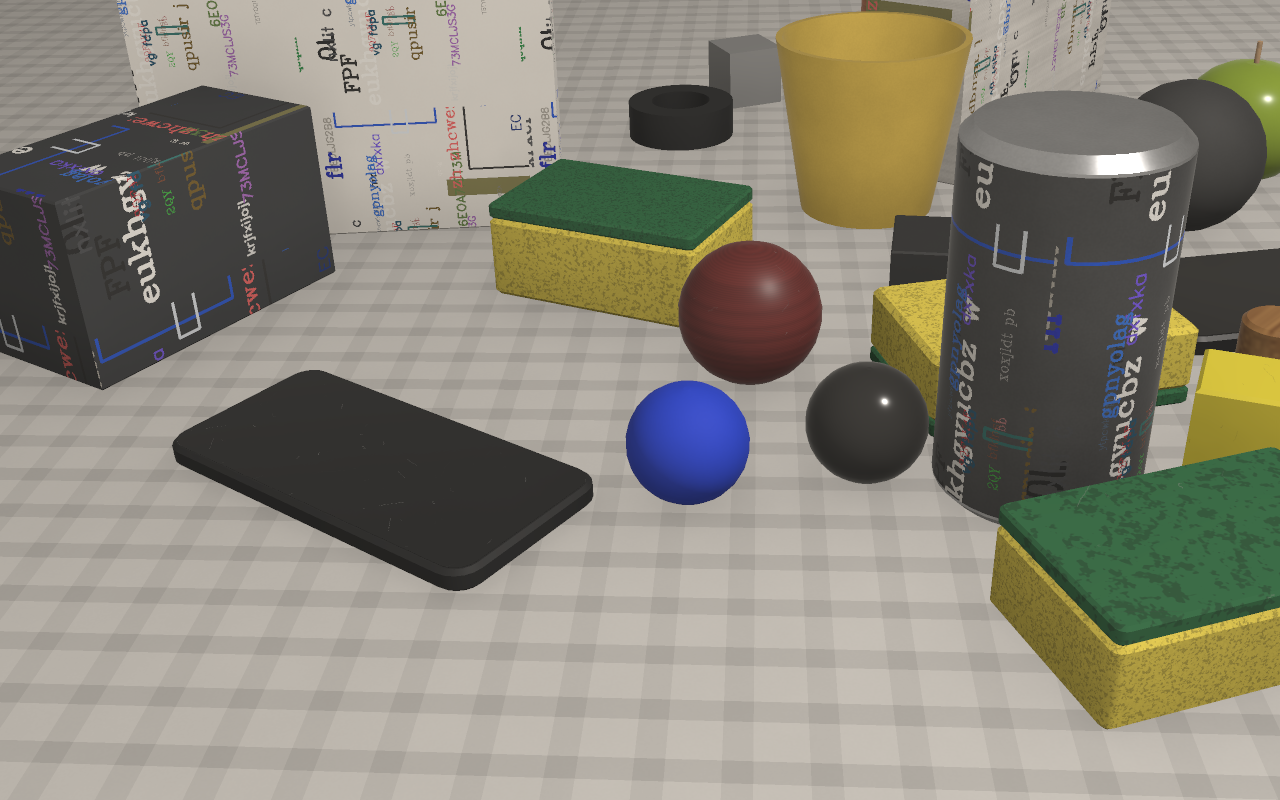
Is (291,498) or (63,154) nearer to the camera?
(291,498)

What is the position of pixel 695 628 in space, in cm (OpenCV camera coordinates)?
(1.6, 6.5, 39.8)

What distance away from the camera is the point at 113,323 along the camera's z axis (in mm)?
532

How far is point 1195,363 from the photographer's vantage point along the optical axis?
52.5cm

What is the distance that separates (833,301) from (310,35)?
25.9 centimetres

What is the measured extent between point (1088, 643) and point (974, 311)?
0.105m

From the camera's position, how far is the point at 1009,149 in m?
0.384

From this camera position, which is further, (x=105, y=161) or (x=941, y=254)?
(x=941, y=254)

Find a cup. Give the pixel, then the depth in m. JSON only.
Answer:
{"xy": [870, 111], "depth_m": 0.612}

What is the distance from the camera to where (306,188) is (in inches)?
23.58

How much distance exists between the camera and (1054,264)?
0.387 m

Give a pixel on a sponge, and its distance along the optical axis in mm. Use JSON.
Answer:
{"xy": [612, 236], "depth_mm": 559}

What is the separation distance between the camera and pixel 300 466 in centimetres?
46.7

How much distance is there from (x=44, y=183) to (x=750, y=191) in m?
0.275

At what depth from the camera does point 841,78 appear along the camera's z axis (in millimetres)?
607

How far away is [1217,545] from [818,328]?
0.579ft

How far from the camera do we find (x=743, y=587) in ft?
1.360

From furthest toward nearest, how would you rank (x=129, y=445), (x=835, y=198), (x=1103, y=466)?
1. (x=835, y=198)
2. (x=129, y=445)
3. (x=1103, y=466)

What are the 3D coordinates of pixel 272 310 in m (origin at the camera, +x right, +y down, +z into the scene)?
(-0.156, -0.038, 0.594)
